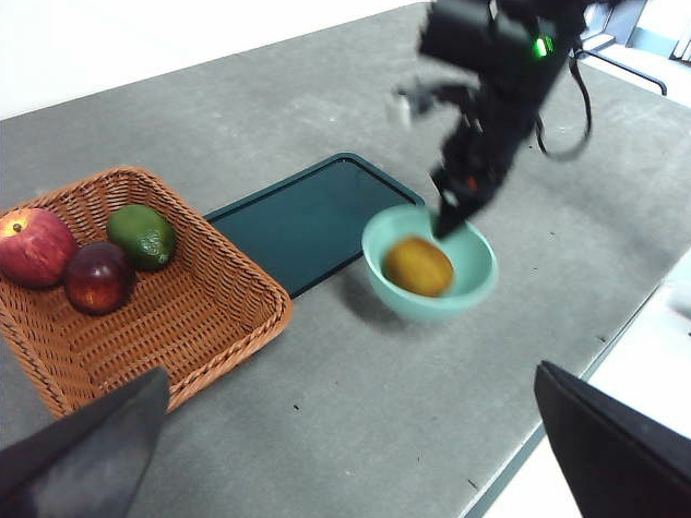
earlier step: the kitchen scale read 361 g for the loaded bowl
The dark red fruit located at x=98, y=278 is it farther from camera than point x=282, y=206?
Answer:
no
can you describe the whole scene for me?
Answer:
a grey tabletop holds a brown wicker basket with two reddish fruits and a green one, next to a flat dark green tray. a black robot arm is at a tilted mint green bowl that has a yellow-orange fruit in it. two dark gripper fingers poke in at the bottom corners of the view.
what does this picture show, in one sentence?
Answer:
a black robot arm at a mint green bowl with a yellow-orange fruit inside, on a grey table with a basket of fruit and a dark green tray.
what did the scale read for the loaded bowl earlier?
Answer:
it read 361 g.
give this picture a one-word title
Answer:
fruit
